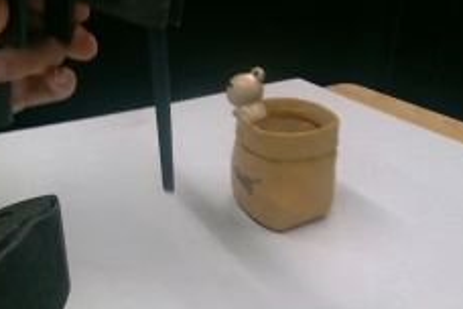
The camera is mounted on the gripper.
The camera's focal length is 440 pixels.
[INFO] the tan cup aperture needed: 74 millimeters.
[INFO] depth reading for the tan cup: 289 millimeters.
